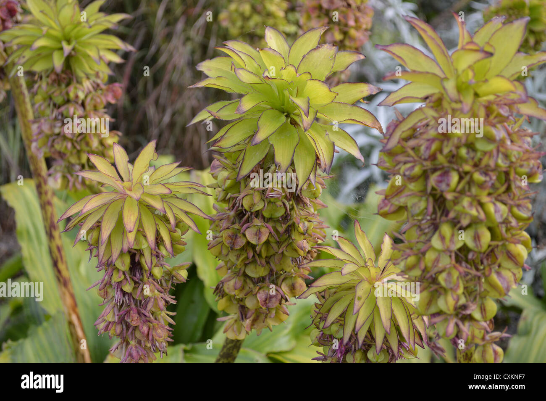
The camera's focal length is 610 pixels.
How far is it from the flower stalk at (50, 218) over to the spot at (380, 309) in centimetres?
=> ~30.3 cm.
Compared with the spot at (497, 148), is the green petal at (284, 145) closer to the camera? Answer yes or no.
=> No.
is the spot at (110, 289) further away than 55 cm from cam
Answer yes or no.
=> No.
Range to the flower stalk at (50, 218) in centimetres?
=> ~51.4 cm.
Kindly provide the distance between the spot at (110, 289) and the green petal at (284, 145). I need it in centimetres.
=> ~14.0 cm.
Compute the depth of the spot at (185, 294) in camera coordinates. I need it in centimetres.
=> ~67.6 cm.
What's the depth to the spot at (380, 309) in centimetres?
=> ~34.6 cm.
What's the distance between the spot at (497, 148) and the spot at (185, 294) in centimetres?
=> ~45.6 cm.
